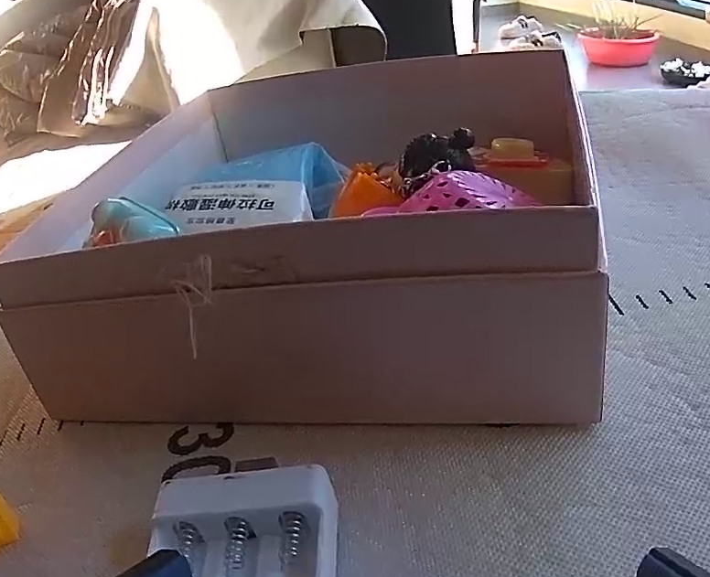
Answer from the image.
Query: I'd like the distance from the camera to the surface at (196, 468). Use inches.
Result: 8.1 in
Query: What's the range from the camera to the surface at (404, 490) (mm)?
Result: 181 mm
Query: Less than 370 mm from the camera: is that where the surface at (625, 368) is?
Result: yep
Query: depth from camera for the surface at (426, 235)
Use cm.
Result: 16.8 cm
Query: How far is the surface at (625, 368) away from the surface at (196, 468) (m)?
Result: 0.140 m
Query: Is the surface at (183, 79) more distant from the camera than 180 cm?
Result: nope
